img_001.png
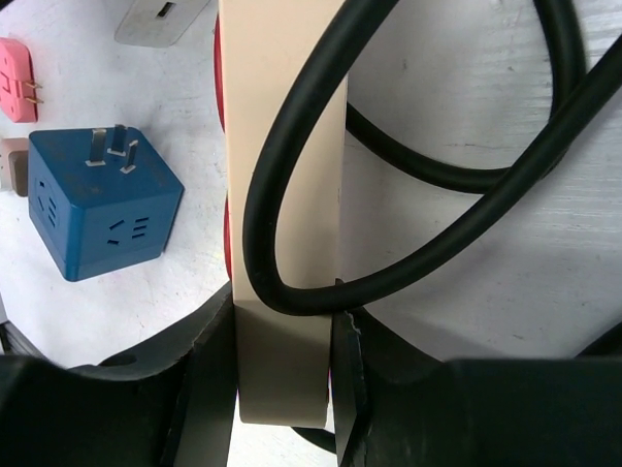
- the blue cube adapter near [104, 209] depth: 7.8 inches
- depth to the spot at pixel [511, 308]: 4.8 inches
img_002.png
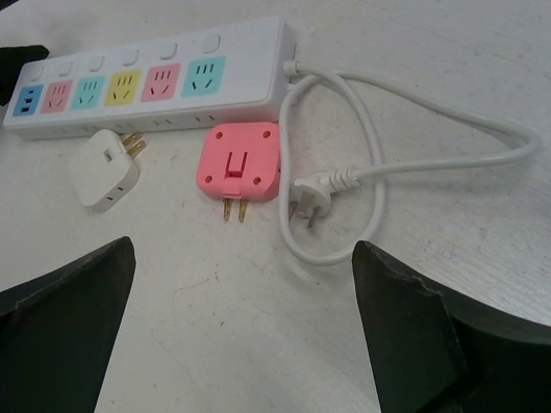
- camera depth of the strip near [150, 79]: 13.3 inches
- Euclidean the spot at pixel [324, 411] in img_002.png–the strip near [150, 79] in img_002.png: 11.0 inches
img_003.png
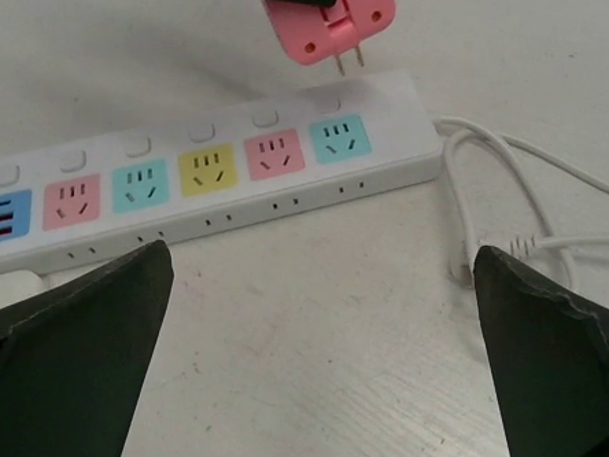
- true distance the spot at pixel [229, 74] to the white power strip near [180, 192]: 5.2 inches
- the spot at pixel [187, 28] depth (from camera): 17.6 inches
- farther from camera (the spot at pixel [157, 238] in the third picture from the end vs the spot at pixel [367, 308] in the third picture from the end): the spot at pixel [157, 238] in the third picture from the end
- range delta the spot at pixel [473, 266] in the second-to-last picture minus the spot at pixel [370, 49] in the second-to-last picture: -2.7 inches
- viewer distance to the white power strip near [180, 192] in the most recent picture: 13.0 inches
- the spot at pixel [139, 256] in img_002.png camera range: 12.7 inches
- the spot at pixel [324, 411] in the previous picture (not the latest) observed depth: 9.3 inches
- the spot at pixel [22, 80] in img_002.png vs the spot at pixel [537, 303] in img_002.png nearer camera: the spot at pixel [537, 303] in img_002.png
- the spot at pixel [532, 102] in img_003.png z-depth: 14.6 inches
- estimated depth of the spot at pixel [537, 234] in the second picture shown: 8.9 inches
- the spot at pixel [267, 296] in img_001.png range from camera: 4.1 inches
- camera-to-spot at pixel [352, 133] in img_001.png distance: 5.6 inches
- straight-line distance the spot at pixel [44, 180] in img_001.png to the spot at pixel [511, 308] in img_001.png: 8.7 inches
